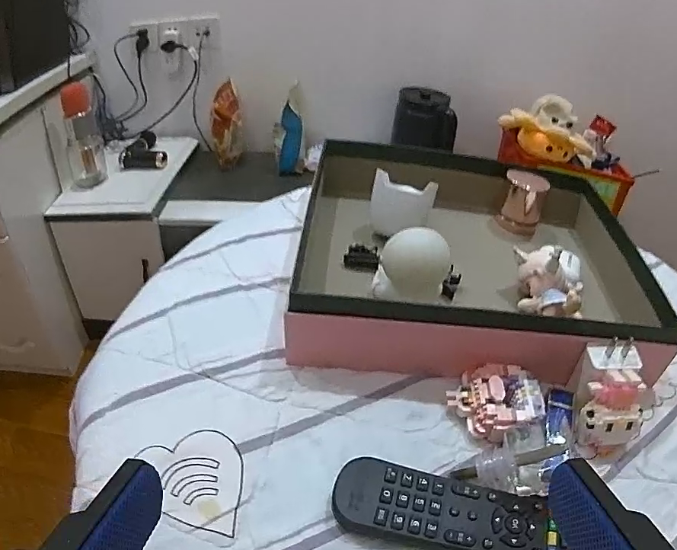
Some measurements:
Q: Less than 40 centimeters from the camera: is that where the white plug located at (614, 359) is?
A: Yes.
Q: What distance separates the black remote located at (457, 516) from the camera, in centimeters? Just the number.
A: 21.2
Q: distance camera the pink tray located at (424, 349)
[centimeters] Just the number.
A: 28.5
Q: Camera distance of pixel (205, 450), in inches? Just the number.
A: 9.6
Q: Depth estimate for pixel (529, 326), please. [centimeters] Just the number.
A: 27.0
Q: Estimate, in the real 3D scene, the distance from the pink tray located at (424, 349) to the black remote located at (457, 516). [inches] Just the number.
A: 4.2
